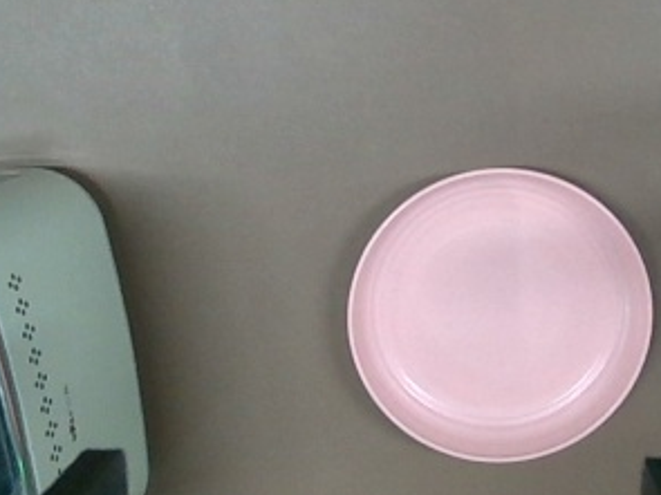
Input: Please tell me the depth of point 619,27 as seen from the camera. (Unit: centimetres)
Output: 53.3 centimetres
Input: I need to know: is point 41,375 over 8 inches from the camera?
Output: yes
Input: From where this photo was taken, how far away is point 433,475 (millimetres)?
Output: 615 millimetres
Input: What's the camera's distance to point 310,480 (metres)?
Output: 0.625 metres
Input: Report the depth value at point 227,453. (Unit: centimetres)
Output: 62.7 centimetres
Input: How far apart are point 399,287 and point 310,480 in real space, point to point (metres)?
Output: 0.153 metres
